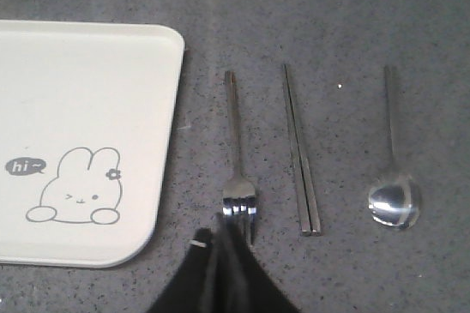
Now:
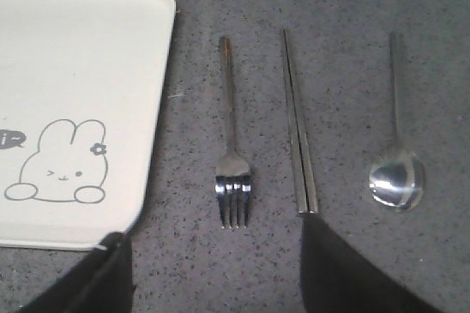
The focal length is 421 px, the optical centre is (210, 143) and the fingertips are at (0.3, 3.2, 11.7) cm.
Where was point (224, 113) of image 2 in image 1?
[231, 140]
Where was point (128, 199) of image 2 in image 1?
[141, 220]
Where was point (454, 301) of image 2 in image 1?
out of view
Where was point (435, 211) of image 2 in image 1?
[432, 230]
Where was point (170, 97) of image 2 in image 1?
[179, 126]
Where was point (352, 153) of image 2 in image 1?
[352, 176]
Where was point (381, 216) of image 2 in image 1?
[380, 235]
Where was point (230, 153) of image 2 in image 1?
[236, 177]
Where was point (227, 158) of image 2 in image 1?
[234, 181]
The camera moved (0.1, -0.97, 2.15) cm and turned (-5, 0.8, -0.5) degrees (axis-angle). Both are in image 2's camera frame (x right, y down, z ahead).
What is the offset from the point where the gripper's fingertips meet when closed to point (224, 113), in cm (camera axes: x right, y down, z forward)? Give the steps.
Same point in image 1: (231, 140)
Lens distortion: small
With the camera's turn undone = (231, 140) rotated by (5, -0.8, 0.5) degrees = (225, 103)
Shift in y = 103 − 113 = -10 px
Pixels from centre = 103 − 143 = -40 px
Depth = (focal length × move down − pixels from centre × move ahead) ÷ shift = (421 × (-0.97) − (-40) × 2.15) ÷ (-10) = (-408.37 − (-86)) ÷ (-10) = -322.37 ÷ (-10) = 32.2 cm
Right of the camera = (x − centre x) × depth ÷ focal length = (224 − 210) × 32.2 ÷ 421 = 1.1 cm
Down from the camera = (y − centre y) × depth ÷ focal length = (113 − 143) × 32.2 ÷ 421 = -2.3 cm
Offset = (right, down, depth) − fingertips = (1.1, -2.3, 32.2) − (0.3, 3.2, 11.7) = (0.8, -5.5, 20.5) cm
Between the fingers? no
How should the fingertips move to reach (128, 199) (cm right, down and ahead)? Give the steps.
Same point in image 1: (141, 220)
Lens distortion: small
With the camera's turn undone = (141, 220) rotated by (5, -0.8, 0.5) degrees = (135, 182)
Shift in y = 182 − 199 = -17 px
Pixels from centre = 182 − 143 = 39 px
Depth = (focal length × move down − pixels from centre × move ahead) ÷ shift = (421 × (-0.97) − 39 × 2.15) ÷ (-17) = (-408.37 − 83.85) ÷ (-17) = -492.22 ÷ (-17) = 29.0 cm
Right of the camera = (x − centre x) × depth ÷ focal length = (128 − 210) × 29.0 ÷ 421 = -5.6 cm
Down from the camera = (y − centre y) × depth ÷ focal length = (199 − 143) × 29.0 ÷ 421 = 3.9 cm
Offset = (right, down, depth) − fingertips = (-5.6, 3.9, 29.0) − (0.3, 3.2, 11.7) = (-5.9, 0.7, 17.3) cm
Between the fingers? no
